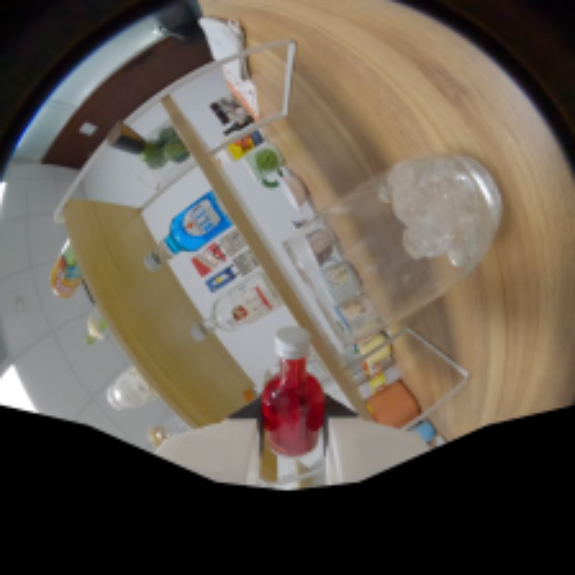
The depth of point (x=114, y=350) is 142.7 cm.
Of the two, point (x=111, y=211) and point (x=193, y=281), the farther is point (x=193, y=281).
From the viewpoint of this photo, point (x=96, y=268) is 17.7 cm away.
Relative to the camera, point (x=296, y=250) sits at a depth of 8.8 cm.
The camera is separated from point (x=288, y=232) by 194.5 cm.
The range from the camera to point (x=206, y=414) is 22.8 cm.
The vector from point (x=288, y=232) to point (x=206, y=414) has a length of 184.1 cm.
